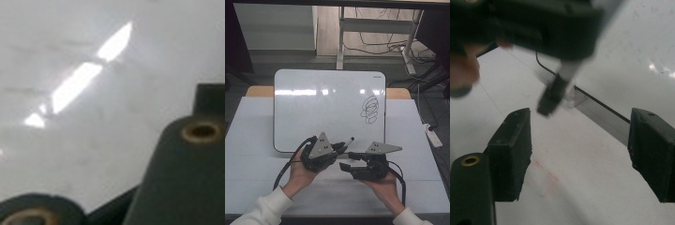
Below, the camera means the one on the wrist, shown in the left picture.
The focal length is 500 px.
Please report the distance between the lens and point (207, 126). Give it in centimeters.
7.7
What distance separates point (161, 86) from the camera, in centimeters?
22.6
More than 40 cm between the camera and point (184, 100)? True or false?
False.
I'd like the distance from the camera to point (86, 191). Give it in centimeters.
20.5
